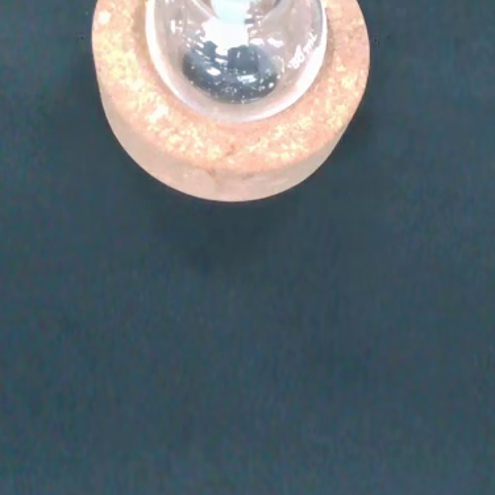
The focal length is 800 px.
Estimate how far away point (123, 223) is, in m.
0.24
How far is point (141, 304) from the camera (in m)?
0.23
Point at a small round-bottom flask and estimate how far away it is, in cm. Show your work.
Position in the image: (236, 16)
Edges: (146, 23), (325, 23)
Span in pixels = 325 - 146 = 179 px
True span ≈ 4.9 cm
Depth = focal length · true span / span in pixels = 800 · 4.9 / 179 = 21.9 cm
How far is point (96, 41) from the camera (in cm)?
22.0
